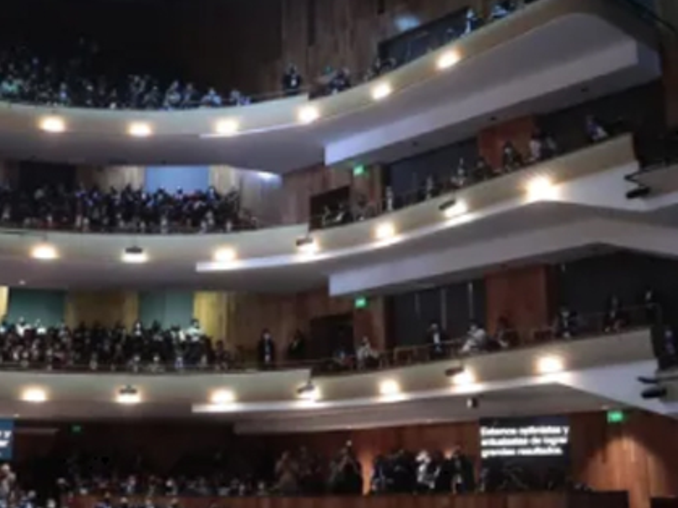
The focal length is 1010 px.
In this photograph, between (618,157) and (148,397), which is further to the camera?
(148,397)

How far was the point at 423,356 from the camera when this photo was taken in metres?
17.9

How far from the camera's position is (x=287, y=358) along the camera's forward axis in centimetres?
2081

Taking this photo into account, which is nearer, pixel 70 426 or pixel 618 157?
pixel 618 157

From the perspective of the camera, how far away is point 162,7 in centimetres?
2563

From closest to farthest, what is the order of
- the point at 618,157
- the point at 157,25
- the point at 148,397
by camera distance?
the point at 618,157 → the point at 148,397 → the point at 157,25

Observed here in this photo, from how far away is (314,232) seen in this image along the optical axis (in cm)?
2007

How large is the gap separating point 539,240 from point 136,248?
8.18 m

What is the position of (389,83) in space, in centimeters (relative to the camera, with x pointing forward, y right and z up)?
(1921, 91, 319)

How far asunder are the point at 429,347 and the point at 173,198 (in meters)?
7.03

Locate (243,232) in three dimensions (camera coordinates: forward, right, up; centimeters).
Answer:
(2086, -200, 44)

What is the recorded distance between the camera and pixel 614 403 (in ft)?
51.9

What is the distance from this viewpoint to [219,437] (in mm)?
21750

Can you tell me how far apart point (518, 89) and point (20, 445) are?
12.1m

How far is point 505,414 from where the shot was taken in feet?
58.2

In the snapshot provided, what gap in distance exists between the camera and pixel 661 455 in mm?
15593

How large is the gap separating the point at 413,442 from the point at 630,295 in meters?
4.95

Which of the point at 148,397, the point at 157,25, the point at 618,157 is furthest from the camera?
the point at 157,25

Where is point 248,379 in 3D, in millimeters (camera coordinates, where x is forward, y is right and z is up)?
(19484, -1783, -2449)

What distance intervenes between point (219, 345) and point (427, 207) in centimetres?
602

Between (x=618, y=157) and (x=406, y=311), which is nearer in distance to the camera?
(x=618, y=157)

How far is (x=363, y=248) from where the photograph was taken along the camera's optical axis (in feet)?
63.4

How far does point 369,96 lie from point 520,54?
335 centimetres
